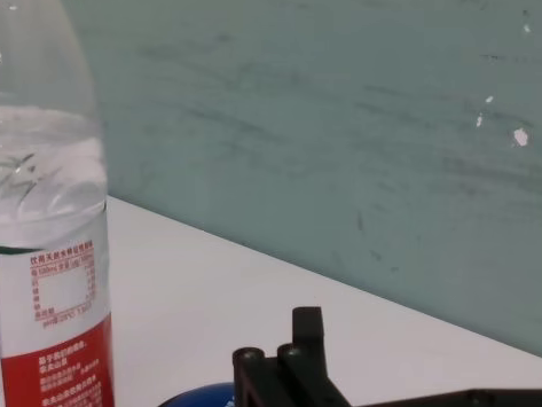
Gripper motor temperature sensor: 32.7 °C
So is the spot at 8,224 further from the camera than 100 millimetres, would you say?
Yes.
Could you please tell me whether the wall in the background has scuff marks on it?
Yes, the wall has visible scuff marks.
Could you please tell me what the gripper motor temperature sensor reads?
The gripper motor temperature sensor reads 32.7 °C.
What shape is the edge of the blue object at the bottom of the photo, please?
Curved, like an arc
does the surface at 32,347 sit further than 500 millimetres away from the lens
No.
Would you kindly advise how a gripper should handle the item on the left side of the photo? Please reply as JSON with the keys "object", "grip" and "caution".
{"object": "clear plastic bottle with a red and white label", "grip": "close gently around the sides and keep it upright", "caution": "avoid squeezing hard, as the thin plastic may deform"}
